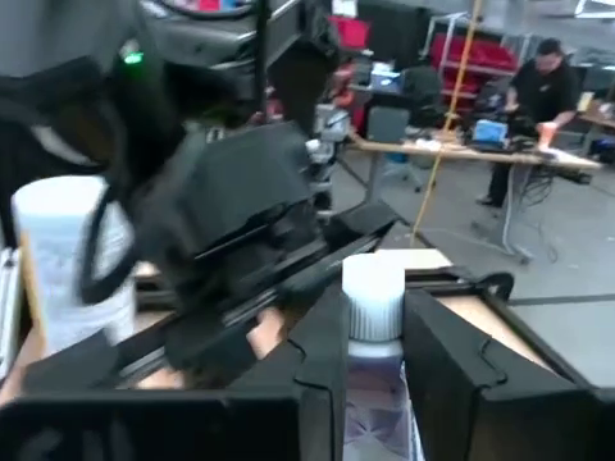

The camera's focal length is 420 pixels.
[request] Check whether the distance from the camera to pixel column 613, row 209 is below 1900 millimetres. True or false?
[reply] False
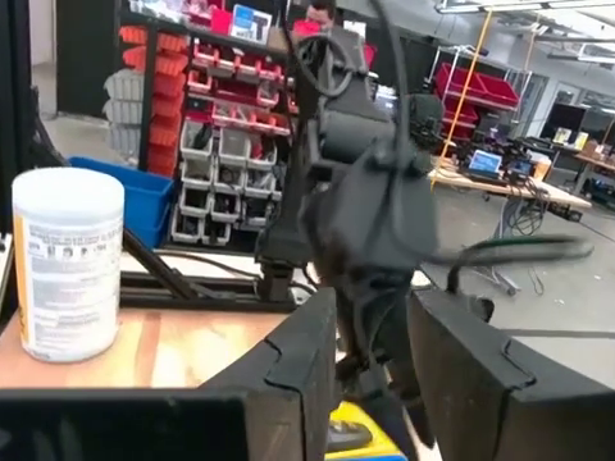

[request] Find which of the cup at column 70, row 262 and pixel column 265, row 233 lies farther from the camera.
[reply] Pixel column 265, row 233
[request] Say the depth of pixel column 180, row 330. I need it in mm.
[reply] 605 millimetres
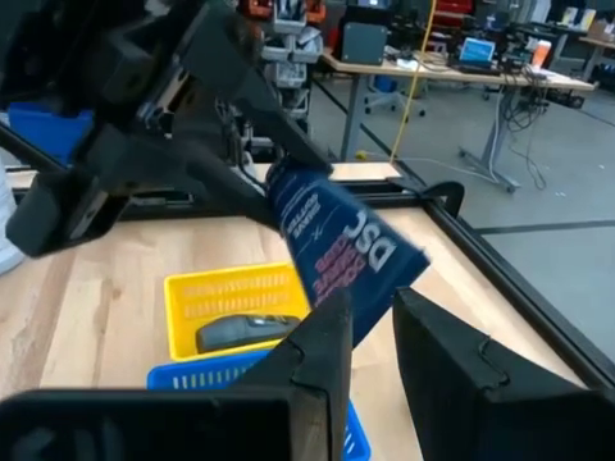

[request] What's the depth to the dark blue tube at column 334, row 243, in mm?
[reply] 145 millimetres
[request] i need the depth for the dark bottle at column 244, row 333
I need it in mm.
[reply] 395 millimetres
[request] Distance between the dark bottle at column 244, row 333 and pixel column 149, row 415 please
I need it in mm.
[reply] 371 millimetres
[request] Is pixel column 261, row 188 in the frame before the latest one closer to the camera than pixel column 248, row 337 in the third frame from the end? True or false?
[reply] False
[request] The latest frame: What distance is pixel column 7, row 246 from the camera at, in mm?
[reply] 482 millimetres
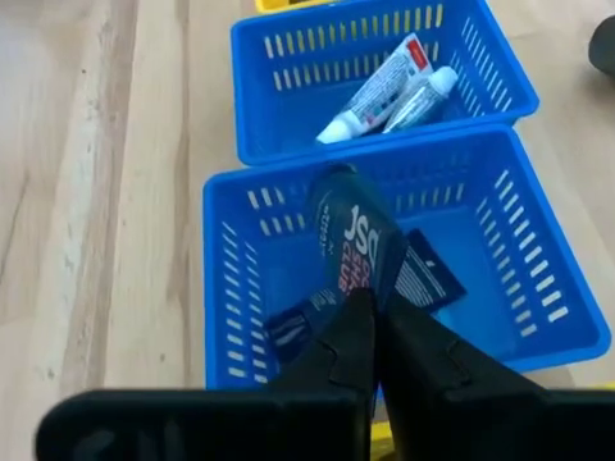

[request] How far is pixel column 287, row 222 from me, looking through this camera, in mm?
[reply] 236 millimetres
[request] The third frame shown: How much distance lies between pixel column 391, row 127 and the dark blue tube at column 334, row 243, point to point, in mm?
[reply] 3753 millimetres
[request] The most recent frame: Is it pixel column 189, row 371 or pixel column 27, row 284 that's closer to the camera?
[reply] Pixel column 189, row 371
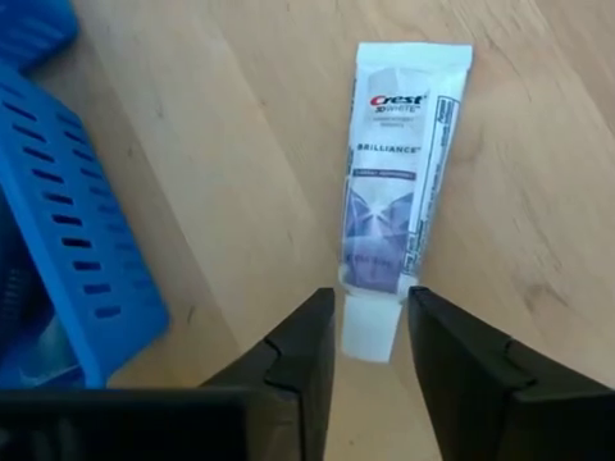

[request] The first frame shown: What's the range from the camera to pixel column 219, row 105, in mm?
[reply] 224 millimetres
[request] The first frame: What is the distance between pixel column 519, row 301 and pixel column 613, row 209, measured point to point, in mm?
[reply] 3008 millimetres
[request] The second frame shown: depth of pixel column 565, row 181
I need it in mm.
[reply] 5698 millimetres
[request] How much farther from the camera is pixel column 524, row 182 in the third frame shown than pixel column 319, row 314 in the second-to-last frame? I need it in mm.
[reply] 2883 millimetres
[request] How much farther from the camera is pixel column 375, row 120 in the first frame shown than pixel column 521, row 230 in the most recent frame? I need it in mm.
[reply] 2092 millimetres
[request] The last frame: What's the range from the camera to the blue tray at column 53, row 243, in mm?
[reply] 105 millimetres
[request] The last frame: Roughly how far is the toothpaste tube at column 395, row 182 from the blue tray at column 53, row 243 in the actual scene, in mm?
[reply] 92 millimetres
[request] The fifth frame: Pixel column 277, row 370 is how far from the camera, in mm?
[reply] 63 millimetres
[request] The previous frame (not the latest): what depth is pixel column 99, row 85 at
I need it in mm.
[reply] 336 millimetres
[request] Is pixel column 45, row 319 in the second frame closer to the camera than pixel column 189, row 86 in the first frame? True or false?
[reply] False
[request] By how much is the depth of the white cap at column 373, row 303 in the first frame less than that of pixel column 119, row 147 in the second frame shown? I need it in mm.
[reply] 2471 millimetres
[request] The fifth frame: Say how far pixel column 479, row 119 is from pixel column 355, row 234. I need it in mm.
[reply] 57 millimetres
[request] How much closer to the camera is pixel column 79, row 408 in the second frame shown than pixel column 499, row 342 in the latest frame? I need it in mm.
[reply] 35 millimetres
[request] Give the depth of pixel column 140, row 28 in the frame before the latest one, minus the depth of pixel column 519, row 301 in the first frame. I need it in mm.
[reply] -2077 millimetres
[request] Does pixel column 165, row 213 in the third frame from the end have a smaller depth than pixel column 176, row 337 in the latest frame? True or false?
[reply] False
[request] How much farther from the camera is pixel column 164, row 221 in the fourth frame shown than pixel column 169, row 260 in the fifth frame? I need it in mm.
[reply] 111 millimetres
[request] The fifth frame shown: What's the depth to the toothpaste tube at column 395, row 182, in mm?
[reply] 121 millimetres
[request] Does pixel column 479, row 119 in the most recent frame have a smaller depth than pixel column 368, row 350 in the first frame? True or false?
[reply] False
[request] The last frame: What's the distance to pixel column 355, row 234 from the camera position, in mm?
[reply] 122 millimetres
